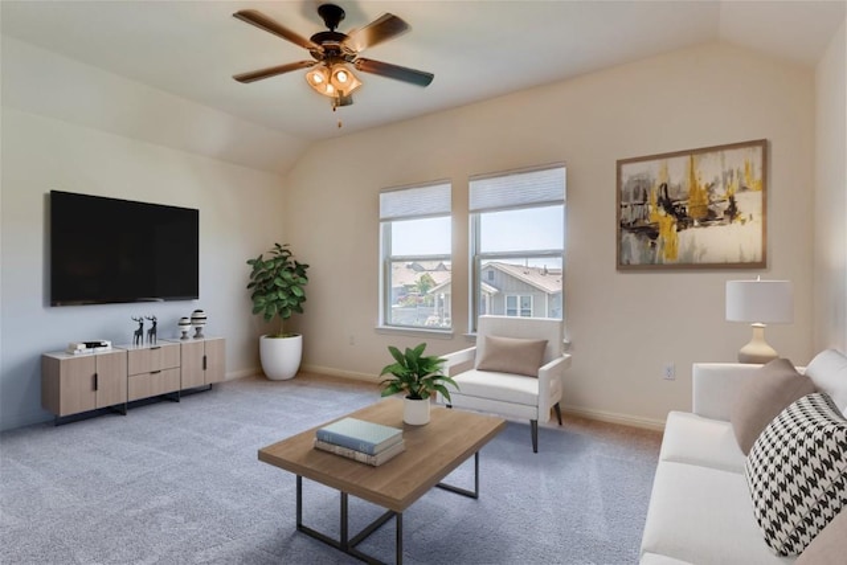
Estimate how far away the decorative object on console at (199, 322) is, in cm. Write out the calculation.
Opposite edges: (198, 308), (198, 338)
Real span: about 31.3 cm
Span in pixels = 338 - 308 = 30 px
Focal length: about 430 px
Distance = focal length * real span / span in pixels = 430 * 31.3 / 30 = 448.6 cm
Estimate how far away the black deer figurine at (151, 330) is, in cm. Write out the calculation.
Opposite edges: (152, 315), (152, 344)
Real span: about 28.3 cm
Span in pixels = 344 - 315 = 29 px
Distance = focal length * real span / span in pixels = 430 * 28.3 / 29 = 419.6 cm
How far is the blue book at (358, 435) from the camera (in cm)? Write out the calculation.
Opposite edges: (318, 428), (391, 444)
Real span: about 32.6 cm
Span in pixels = sqrt((391 - 318)^2 + (444 - 428)^2) = 75 px
Distance = focal length * real span / span in pixels = 430 * 32.6 / 75 = 186.9 cm
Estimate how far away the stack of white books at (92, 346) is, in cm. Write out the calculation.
Opposite edges: (66, 349), (111, 345)
Real span: about 38.5 cm
Span in pixels = sqrt((111 - 66)^2 + (349 - 345)^2) = 45 px
Distance = focal length * real span / span in pixels = 430 * 38.5 / 45 = 367.9 cm
